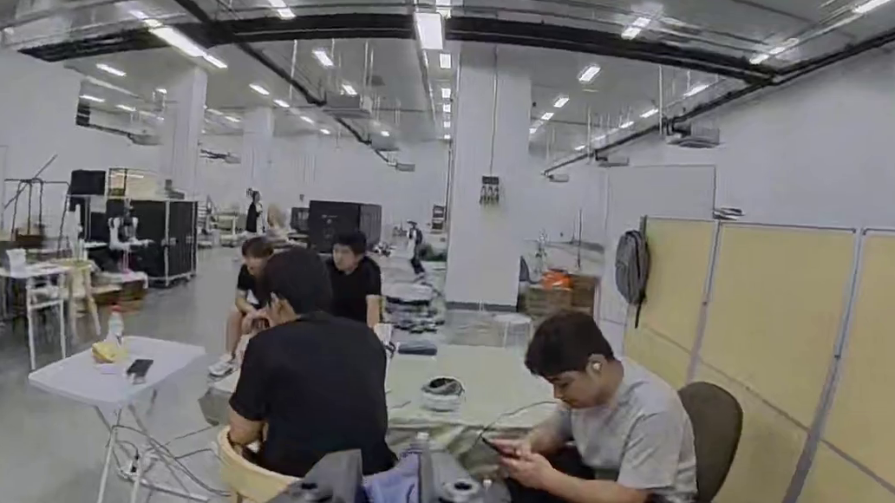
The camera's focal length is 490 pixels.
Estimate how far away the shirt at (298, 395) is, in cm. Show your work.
True span ≈ 40.4 cm
Edges: (229, 401), (384, 389)
Apparent span = √((384 - 229)² + (401 - 389)²) = 155 px
Depth = focal length · true span / apparent span = 490 · 40.4 / 155 = 127.7 cm
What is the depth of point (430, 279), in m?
7.121
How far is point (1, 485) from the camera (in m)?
1.593
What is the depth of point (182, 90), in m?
7.163
